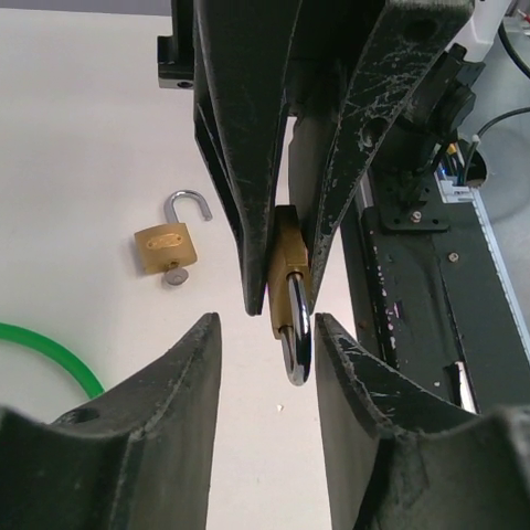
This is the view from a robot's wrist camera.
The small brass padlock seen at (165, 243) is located 29.1 cm from the end effector's fingertips.
